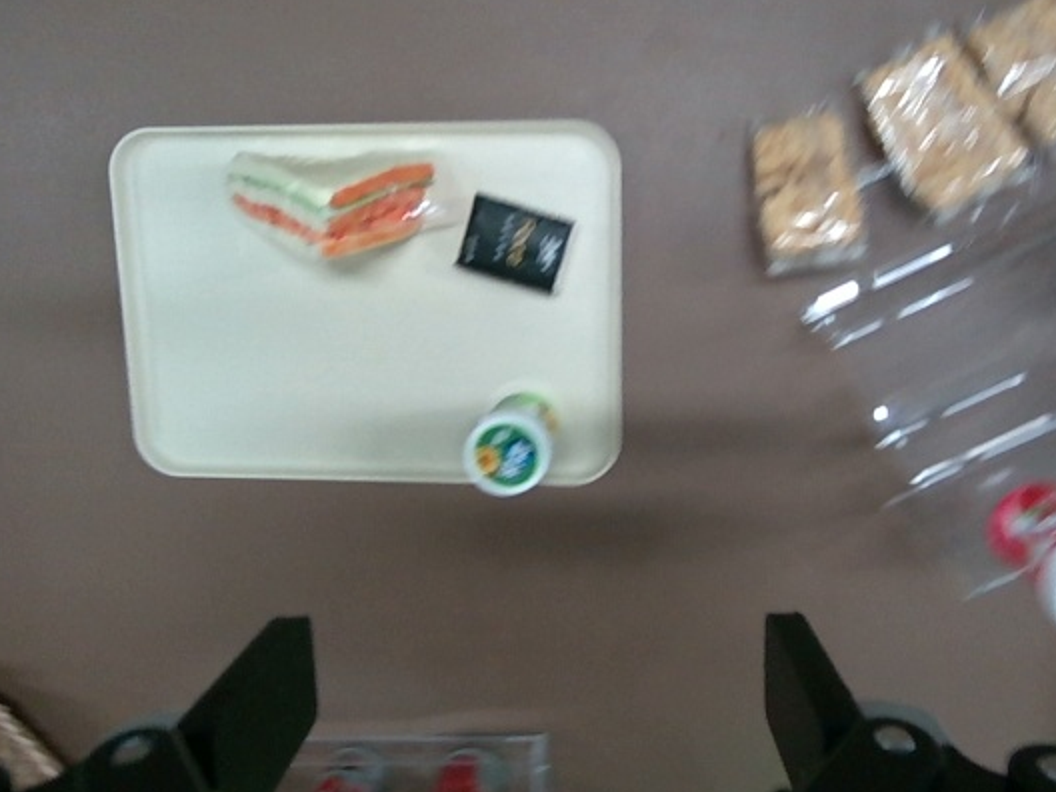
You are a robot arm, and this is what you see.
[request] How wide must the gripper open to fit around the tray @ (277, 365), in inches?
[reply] 11 in
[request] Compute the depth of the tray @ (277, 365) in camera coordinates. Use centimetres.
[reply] 59 cm
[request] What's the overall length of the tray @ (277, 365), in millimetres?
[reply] 384 mm
